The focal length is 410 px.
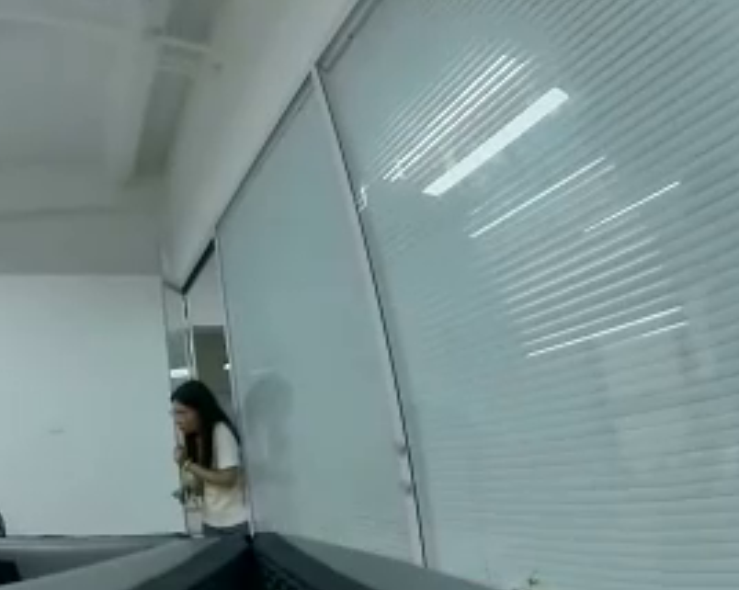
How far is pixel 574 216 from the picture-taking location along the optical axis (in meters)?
0.727

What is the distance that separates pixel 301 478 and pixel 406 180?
1.063 metres

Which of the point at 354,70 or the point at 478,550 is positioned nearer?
the point at 478,550

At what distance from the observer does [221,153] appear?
206.1 centimetres

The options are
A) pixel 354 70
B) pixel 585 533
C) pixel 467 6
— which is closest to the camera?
pixel 585 533

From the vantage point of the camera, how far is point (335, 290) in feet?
4.192

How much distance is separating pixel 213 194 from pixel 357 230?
131.3cm

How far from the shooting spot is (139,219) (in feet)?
9.468

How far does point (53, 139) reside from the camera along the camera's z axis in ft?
7.805

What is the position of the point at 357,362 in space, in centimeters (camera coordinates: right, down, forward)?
(-3.2, 19.0, 117.8)

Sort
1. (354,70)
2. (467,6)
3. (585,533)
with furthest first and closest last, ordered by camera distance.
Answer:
(354,70)
(467,6)
(585,533)

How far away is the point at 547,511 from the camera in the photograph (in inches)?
28.32

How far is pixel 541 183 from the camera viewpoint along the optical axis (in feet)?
2.545

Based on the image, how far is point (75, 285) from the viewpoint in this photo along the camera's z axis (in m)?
2.460

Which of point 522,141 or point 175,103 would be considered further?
point 175,103

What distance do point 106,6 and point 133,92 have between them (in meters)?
0.548

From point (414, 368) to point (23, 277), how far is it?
9.159 ft

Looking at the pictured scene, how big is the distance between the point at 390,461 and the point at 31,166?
3319 mm

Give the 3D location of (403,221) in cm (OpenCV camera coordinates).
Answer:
(8.8, -18.2, 106.1)

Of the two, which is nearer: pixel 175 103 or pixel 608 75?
pixel 608 75

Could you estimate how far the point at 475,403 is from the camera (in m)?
0.871

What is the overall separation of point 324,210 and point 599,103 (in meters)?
0.851

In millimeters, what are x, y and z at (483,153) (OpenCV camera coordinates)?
(244, -295, 879)
